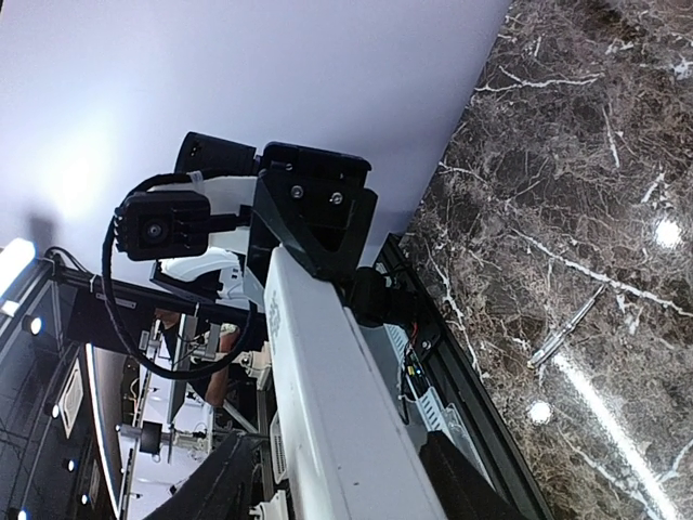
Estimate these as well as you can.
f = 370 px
Which is the far one, pixel (564,195) or pixel (347,446)?
=> pixel (564,195)
I'd like the distance from the camera to pixel (158,451). (Unit: centimetres) Digits only.
=> 283.8
Is pixel (46,480) located more distant from the camera compared to pixel (170,131)? Reply YES or NO.
=> YES
